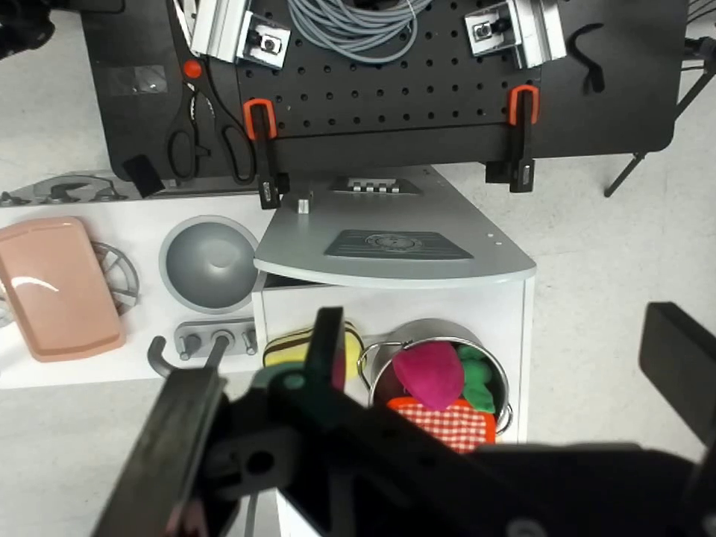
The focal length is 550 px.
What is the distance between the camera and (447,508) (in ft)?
0.240

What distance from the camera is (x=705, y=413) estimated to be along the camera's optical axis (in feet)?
0.411

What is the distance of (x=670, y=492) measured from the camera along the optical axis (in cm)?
8.4

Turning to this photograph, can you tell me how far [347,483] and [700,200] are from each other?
4.788 feet

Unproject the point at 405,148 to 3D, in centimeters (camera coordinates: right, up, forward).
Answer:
(5.0, 12.7, 57.3)

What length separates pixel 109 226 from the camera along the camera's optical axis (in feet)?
2.832

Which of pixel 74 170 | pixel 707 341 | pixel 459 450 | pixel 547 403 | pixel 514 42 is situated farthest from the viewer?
pixel 547 403

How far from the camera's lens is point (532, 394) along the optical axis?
57.62 inches

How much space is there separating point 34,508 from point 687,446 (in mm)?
1854

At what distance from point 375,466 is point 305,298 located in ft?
1.366

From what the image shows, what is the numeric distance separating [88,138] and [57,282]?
1.693ft

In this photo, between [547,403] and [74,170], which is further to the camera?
[547,403]

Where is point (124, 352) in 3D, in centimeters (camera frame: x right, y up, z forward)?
(-38.1, -13.8, 92.8)

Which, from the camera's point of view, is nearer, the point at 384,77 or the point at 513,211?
the point at 384,77

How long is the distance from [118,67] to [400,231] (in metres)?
0.319

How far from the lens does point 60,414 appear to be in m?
1.490

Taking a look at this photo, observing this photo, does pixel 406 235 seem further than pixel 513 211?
No

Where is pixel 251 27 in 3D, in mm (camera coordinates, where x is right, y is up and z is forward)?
(-99, 228, 526)

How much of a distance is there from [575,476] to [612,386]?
1541 mm

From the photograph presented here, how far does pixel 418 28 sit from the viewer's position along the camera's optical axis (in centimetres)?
52.8

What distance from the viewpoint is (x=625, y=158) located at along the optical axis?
124.4cm

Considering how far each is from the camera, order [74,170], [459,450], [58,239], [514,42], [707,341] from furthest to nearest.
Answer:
[74,170]
[58,239]
[514,42]
[459,450]
[707,341]

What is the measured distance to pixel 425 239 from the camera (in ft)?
1.801
